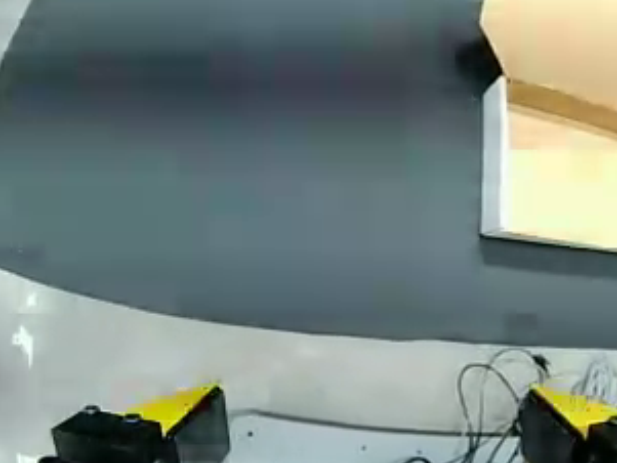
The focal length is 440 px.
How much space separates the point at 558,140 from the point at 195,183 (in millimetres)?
343

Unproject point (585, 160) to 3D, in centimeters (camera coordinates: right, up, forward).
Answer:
(27.4, 7.3, 36.6)

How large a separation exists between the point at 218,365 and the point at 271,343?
0.500 feet

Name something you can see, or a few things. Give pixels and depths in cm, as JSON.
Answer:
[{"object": "box", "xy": [579, 105], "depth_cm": 35.0}]

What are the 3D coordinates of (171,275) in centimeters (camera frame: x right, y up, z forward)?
(-11.5, -3.6, 34.7)

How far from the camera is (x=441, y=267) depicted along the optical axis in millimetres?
352

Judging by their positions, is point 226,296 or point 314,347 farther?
point 314,347

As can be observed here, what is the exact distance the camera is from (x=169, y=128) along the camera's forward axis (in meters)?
0.363

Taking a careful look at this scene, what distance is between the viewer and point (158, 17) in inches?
14.91

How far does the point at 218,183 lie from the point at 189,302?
0.330 feet

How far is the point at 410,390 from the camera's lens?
1.043 metres

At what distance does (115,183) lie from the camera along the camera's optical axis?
1.167 ft

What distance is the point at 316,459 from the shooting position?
37.03 inches

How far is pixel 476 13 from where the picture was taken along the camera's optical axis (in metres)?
0.389

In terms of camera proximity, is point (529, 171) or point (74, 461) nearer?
point (74, 461)

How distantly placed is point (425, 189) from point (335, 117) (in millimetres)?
100

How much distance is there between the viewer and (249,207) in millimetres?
355

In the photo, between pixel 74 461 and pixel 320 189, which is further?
pixel 320 189
